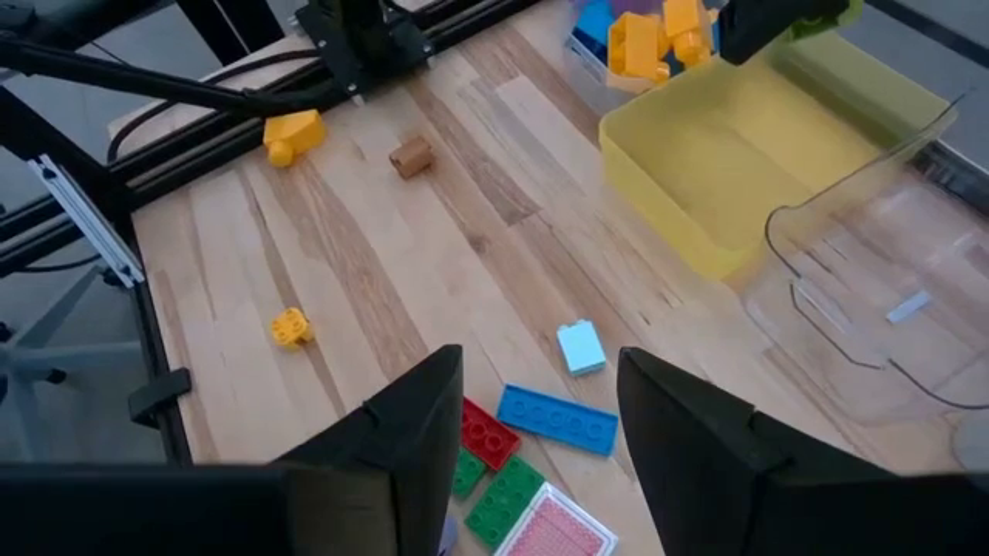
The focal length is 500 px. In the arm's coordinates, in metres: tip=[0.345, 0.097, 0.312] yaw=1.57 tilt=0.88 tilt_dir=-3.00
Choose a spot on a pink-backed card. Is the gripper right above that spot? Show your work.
Pink-backed card: at (553, 532)
Where the gripper would land: (576, 503)
Error right in the picture: about -0.018 m
Error up in the picture: about -0.020 m
Picture right, in the arm's axes = (cos(yaw), sin(yaw)) = (cos(1.57), sin(1.57)) = (0.001, 1.000)
Picture up, in the arm's axes = (-sin(yaw), cos(yaw)) = (-1.000, 0.001)
Move = error right * picture right + error up * picture up = -0.018 * (0.001, 1.000) + (-0.020) * (-1.000, 0.001) = (0.020, -0.018) m
New position = tip + move = (0.345, 0.097) + (0.020, -0.018) = (0.365, 0.079) m
Length of the move = sqrt(0.020^2 + (-0.018)^2) = 0.027 m
Lined up (within 0.02 m)? 0.027 >= 0.02, so no
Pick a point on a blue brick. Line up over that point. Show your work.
Blue brick: at (541, 414)
Where the gripper would land: (576, 503)
Error right in the picture: about -0.024 m
Error up in the picture: about 0.068 m
Picture right, in the arm's axes = (cos(yaw), sin(yaw)) = (cos(1.57), sin(1.57)) = (0.001, 1.000)
Picture up, in the arm's axes = (-sin(yaw), cos(yaw)) = (-1.000, 0.001)
Move = error right * picture right + error up * picture up = -0.024 * (0.001, 1.000) + 0.068 * (-1.000, 0.001) = (-0.068, -0.024) m
New position = tip + move = (0.345, 0.097) + (-0.068, -0.024) = (0.277, 0.073) m
Length of the move = sqrt((-0.068)^2 + (-0.024)^2) = 0.072 m
Lined up before the move (within 0.02 m)? 0.072 >= 0.02, so no
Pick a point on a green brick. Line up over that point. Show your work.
Green brick: at (506, 499)
Where the gripper would land: (576, 503)
Error right in the picture: about -0.053 m
Error up in the picture: about 0.003 m
Picture right, in the arm's axes = (cos(yaw), sin(yaw)) = (cos(1.57), sin(1.57)) = (0.001, 1.000)
Picture up, in the arm's axes = (-sin(yaw), cos(yaw)) = (-1.000, 0.001)
Move = error right * picture right + error up * picture up = -0.053 * (0.001, 1.000) + 0.003 * (-1.000, 0.001) = (-0.003, -0.053) m
New position = tip + move = (0.345, 0.097) + (-0.003, -0.053) = (0.342, 0.044) m
Length of the move = sqrt((-0.003)^2 + (-0.053)^2) = 0.053 m
Lined up before the move (within 0.02 m)? 0.053 >= 0.02, so no
